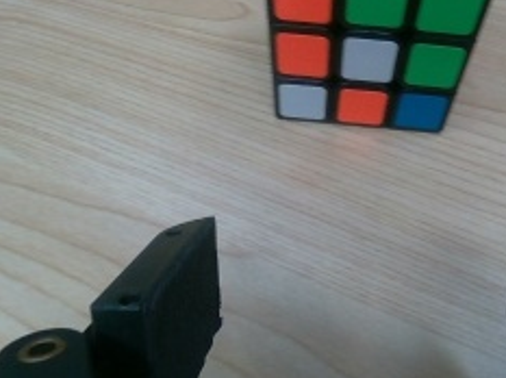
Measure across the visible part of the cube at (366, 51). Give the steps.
True size: about 5.4 cm
Edge pixels: (270, 51), (470, 51)
Apparent size = 470 - 270 = 200 px
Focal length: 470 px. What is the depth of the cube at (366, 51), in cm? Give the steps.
Depth = focal length * true size / apparent size = 470 * 5.4 / 200 = 12.7 cm
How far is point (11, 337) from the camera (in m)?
0.119
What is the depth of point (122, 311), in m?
0.063
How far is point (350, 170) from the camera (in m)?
0.147
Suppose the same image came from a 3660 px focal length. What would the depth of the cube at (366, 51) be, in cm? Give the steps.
Depth = focal length * true size / apparent size = 3660 * 5.4 / 200 = 98.8 cm
